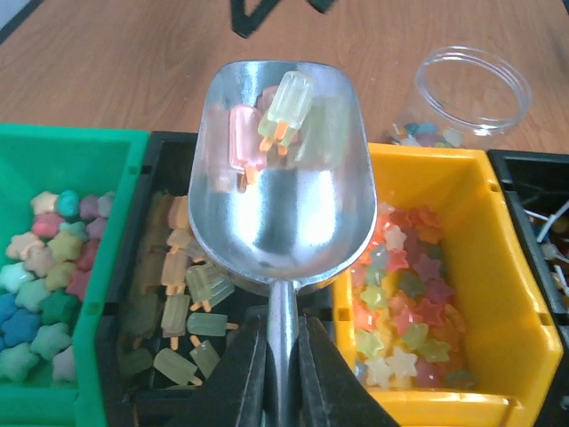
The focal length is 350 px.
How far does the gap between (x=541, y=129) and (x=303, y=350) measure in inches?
17.20

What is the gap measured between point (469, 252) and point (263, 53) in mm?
319

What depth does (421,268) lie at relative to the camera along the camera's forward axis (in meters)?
0.273

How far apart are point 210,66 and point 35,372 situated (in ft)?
1.098

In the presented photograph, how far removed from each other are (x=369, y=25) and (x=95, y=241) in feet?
1.401

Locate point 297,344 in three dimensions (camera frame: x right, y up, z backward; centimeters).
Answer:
(0.4, -2.9, -7.9)

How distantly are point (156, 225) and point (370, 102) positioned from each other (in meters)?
0.272

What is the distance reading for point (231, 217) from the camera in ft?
0.392

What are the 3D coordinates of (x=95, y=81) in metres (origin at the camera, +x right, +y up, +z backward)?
(-0.203, 0.146, -0.376)

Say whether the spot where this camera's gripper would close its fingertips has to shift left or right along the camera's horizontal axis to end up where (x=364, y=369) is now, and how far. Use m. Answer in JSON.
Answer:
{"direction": "right", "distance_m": 0.055}

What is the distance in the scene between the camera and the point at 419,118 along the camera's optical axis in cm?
27.3

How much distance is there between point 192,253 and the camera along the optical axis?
0.865 ft

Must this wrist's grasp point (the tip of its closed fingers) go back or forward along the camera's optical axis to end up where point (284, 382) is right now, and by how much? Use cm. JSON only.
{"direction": "back", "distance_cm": 2.3}

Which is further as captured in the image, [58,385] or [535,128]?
[535,128]

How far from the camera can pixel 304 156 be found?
0.136m

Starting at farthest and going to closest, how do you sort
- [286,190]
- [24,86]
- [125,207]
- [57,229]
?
[24,86] > [57,229] > [125,207] > [286,190]

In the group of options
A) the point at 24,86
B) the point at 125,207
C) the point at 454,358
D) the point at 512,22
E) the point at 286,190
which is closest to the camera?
the point at 286,190

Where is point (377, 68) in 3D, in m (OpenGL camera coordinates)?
(0.116, 0.176, -0.416)

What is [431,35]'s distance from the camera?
0.461 m

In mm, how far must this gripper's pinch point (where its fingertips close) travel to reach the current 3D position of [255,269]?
23

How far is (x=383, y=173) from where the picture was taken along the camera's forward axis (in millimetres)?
262

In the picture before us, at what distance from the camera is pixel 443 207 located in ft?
0.942

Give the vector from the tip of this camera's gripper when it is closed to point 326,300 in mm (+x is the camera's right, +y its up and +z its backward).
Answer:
(24, -11, -92)

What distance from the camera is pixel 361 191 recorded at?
4.44 inches

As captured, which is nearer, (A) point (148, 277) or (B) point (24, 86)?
(A) point (148, 277)

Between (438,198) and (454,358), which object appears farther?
(438,198)
